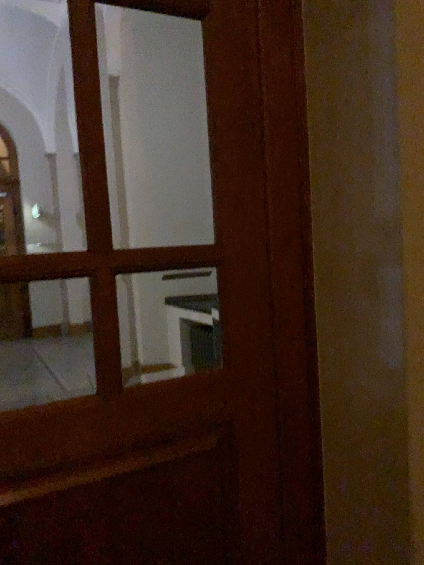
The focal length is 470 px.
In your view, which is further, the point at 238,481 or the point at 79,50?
the point at 238,481

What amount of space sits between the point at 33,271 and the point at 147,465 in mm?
612

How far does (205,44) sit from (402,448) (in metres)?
1.23

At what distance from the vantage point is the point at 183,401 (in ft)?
4.34

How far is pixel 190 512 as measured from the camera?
135 centimetres

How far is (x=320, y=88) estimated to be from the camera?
4.50ft

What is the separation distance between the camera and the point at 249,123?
1400 millimetres

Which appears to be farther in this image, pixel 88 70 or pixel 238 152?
pixel 238 152

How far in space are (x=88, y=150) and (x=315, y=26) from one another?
76cm

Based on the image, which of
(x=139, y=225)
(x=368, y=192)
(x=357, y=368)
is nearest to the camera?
(x=368, y=192)

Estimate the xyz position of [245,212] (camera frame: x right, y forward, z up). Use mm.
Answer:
(102, 1401, 192)

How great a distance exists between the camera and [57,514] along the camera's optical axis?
119 cm

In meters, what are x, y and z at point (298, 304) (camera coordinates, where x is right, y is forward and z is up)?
(0.27, 1.47, -0.09)

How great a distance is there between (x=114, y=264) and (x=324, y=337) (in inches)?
26.9

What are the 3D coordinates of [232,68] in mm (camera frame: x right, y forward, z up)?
(60, 1364, 604)

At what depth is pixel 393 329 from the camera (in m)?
1.22

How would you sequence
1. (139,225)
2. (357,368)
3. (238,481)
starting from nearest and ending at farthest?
(357,368)
(238,481)
(139,225)

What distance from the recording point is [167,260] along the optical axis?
1244 millimetres

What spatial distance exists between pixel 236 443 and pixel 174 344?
3.49 meters

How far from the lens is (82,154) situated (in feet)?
3.84

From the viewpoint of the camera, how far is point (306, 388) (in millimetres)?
1494

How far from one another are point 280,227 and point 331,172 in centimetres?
22

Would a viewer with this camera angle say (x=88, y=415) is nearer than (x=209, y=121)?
Yes
